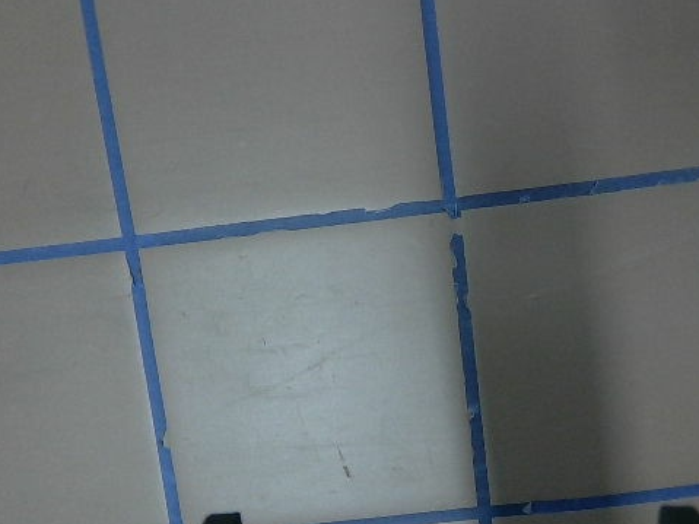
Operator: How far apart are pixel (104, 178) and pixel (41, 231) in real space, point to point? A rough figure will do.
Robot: 6 cm.
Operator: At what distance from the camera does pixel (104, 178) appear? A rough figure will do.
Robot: 51 cm.
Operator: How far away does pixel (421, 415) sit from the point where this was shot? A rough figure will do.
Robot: 51 cm.
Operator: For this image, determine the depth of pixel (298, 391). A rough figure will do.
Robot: 52 cm.
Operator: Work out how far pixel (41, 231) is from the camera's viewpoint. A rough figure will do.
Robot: 52 cm.
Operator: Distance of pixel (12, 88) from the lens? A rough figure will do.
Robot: 51 cm.
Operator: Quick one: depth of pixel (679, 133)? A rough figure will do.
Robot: 47 cm.
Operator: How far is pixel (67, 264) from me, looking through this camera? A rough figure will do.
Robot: 52 cm.
